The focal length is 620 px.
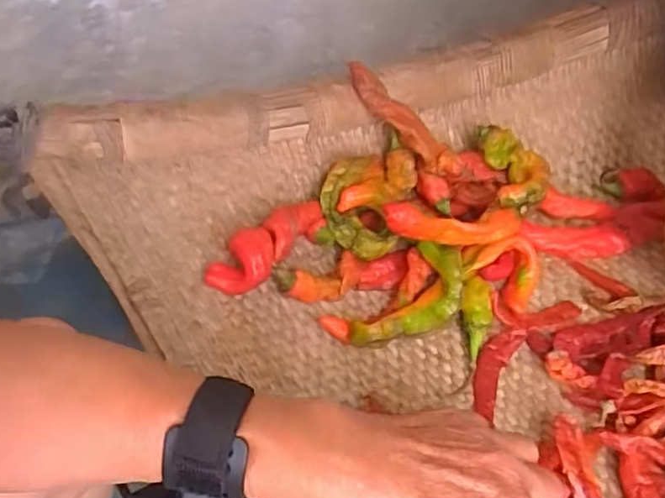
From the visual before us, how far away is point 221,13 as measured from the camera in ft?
2.809

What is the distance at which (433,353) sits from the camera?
0.450m

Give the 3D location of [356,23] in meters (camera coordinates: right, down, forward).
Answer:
(0.034, -0.363, 1.012)

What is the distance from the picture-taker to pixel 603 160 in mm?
597

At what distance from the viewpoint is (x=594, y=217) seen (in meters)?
0.547

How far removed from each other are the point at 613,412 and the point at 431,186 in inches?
7.87

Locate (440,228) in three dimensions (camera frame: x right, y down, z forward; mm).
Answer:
(74, -14, 450)

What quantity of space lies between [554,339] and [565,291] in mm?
60

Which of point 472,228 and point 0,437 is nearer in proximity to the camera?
point 0,437

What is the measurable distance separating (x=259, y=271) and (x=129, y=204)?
107 mm

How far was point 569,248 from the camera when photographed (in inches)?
20.35

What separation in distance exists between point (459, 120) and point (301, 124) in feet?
0.476

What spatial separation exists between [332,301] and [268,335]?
0.054 m

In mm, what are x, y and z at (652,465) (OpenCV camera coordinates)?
(190, 130, 400)

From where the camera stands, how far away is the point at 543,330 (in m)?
0.468

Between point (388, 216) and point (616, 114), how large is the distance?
286mm

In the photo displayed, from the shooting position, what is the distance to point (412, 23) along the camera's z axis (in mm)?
1071

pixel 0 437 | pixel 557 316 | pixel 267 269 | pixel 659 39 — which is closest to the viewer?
pixel 0 437

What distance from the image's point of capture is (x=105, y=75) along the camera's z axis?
2.747 feet

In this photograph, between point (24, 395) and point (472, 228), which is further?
point (472, 228)

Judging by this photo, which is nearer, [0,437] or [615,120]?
[0,437]

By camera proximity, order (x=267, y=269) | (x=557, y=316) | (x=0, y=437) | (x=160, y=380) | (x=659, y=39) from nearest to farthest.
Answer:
1. (x=0, y=437)
2. (x=160, y=380)
3. (x=267, y=269)
4. (x=557, y=316)
5. (x=659, y=39)

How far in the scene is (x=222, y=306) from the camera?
1.402 feet
